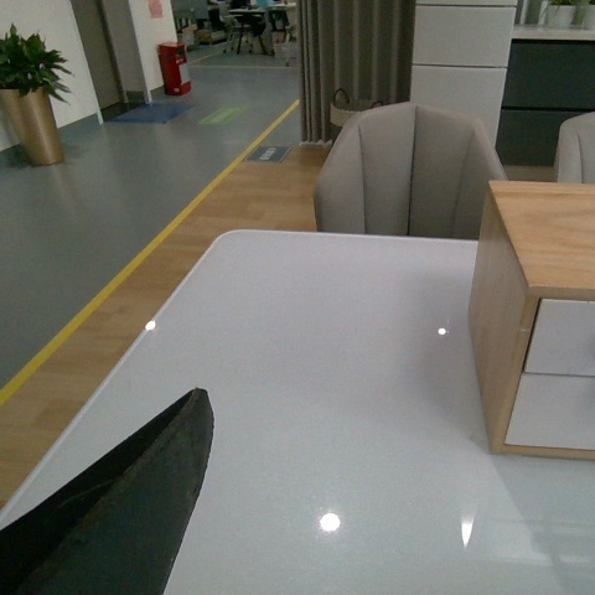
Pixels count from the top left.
The left/right displacement of the drawer @ (557, 412) relative to the tool tip is 180 mm to the right.
In the gripper's forward direction, the gap from the tips to the drawer @ (557, 412) measures 279 mm.
Relative to where the jaws point in the wrist view, the drawer @ (557, 412) is 255 mm down.
